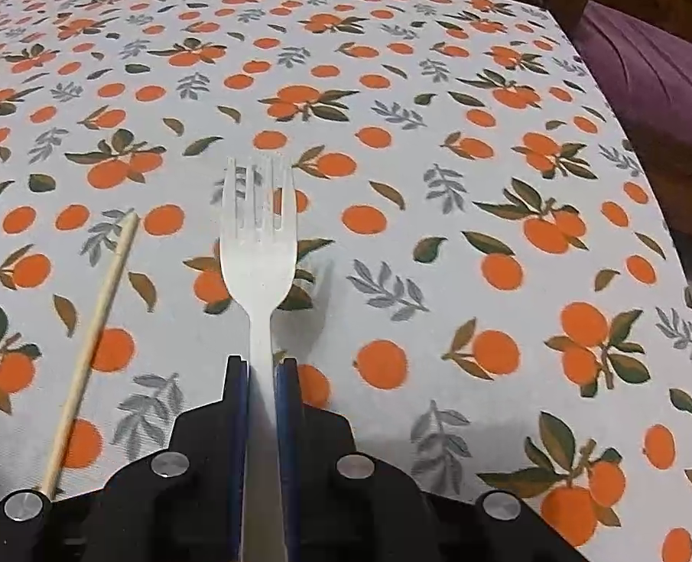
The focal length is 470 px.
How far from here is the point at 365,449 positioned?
0.533 ft

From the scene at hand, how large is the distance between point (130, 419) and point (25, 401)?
48 mm

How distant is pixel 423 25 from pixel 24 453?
0.437m

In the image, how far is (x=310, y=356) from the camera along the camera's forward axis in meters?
0.182

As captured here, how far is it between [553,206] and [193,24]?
0.334 metres

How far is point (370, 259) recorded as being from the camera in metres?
0.215

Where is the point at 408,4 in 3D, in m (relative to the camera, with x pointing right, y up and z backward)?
(0.075, 0.278, -0.422)

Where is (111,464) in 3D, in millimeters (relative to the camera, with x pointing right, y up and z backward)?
(-82, -68, -146)

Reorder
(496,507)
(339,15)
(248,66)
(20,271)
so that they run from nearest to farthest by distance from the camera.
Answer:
(496,507)
(20,271)
(248,66)
(339,15)

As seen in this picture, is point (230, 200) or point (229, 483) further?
point (230, 200)

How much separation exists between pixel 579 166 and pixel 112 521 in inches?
12.16

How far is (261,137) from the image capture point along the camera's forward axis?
0.863ft

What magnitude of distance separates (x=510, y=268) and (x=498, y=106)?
0.494 feet

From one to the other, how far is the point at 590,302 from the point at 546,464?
0.087 m

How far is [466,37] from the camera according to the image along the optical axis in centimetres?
38.1

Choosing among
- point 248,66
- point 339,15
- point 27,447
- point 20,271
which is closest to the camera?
point 27,447

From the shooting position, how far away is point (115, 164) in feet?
0.789

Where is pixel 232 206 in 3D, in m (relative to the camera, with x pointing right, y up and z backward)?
(-0.037, 0.025, -0.153)

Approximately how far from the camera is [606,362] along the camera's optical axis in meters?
0.192

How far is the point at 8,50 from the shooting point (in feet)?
1.130

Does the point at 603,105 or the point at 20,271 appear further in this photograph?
the point at 603,105

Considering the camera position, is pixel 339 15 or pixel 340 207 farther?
pixel 339 15

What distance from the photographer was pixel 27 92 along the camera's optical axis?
0.951ft
